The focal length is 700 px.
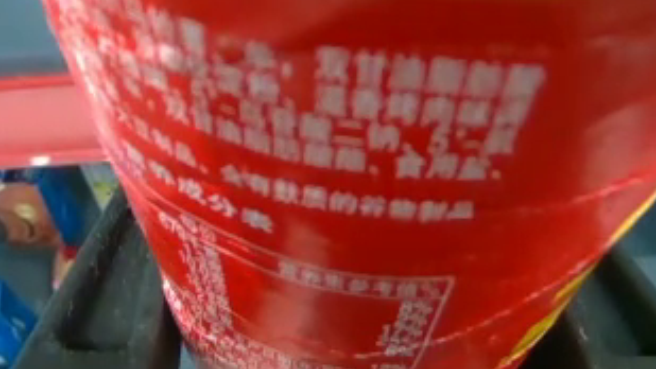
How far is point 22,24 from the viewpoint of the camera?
274mm

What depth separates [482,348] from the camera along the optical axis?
0.235 ft

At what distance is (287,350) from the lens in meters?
0.070

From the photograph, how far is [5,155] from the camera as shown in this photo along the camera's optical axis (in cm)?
27.6

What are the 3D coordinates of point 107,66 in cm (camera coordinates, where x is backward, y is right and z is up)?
(-4.7, -1.5, 0.8)

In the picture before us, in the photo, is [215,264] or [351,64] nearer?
[351,64]

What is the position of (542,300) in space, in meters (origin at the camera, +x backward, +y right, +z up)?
(-0.066, 0.020, -0.011)

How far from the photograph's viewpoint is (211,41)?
0.040 meters

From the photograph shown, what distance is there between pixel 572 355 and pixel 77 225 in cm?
55.6

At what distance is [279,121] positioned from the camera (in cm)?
4.3

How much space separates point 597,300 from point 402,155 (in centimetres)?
5.1

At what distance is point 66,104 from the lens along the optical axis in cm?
26.8

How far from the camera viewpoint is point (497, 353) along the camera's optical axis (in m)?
0.075

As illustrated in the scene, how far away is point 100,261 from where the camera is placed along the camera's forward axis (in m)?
0.085

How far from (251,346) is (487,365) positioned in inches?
1.01

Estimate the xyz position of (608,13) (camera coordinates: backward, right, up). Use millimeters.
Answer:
(-37, 15, 9)

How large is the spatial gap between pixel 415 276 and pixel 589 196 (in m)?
0.014

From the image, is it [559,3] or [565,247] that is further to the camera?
[565,247]

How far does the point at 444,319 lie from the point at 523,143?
24mm
